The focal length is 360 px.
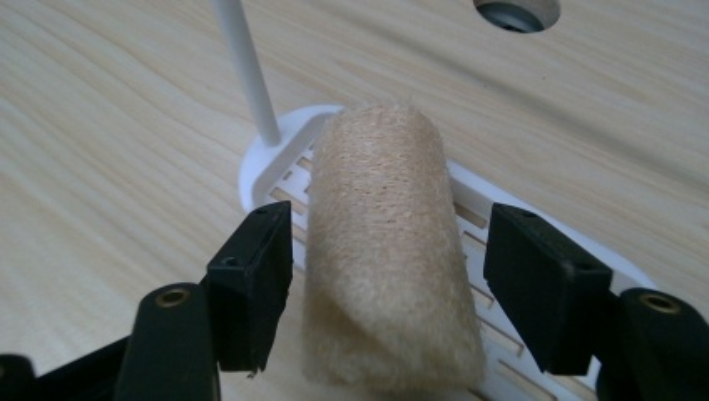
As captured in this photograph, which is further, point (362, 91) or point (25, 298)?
point (362, 91)

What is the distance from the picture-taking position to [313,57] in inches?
7.38

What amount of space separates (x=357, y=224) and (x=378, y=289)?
0.048 ft

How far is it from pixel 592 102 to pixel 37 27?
11.45 inches

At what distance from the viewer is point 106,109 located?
17.2cm

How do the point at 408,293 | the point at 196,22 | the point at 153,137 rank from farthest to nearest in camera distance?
1. the point at 196,22
2. the point at 153,137
3. the point at 408,293

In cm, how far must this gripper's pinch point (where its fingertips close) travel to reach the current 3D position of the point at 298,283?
3.9

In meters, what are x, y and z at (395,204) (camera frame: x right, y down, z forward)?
(0.009, 0.001, 0.081)

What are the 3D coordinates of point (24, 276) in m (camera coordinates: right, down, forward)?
(-0.126, 0.029, 0.138)

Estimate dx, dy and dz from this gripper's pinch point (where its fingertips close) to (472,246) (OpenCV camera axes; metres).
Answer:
(0.038, 0.012, 0.032)

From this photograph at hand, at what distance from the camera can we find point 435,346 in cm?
6.8

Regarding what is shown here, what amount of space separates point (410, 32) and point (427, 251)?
158 mm

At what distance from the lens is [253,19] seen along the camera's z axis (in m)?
0.199

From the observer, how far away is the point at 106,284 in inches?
5.40

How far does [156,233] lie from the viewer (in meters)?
0.146

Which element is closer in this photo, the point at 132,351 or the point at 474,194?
the point at 132,351

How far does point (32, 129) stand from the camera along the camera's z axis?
0.166 metres

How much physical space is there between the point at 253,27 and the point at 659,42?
21.9 centimetres

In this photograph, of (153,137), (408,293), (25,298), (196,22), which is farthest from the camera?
(196,22)

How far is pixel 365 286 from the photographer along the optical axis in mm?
78

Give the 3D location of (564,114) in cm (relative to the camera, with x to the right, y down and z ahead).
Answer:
(10.1, -4.1, 17.4)

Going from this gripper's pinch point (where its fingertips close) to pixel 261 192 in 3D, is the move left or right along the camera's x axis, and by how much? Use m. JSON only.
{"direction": "left", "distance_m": 0.046}

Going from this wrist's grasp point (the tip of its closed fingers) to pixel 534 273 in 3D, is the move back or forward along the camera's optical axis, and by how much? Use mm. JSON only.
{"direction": "back", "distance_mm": 38}

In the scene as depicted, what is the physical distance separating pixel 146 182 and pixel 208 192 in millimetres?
28

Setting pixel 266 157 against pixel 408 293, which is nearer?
pixel 408 293

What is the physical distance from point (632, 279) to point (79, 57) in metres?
0.266

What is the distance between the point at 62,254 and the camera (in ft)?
0.465
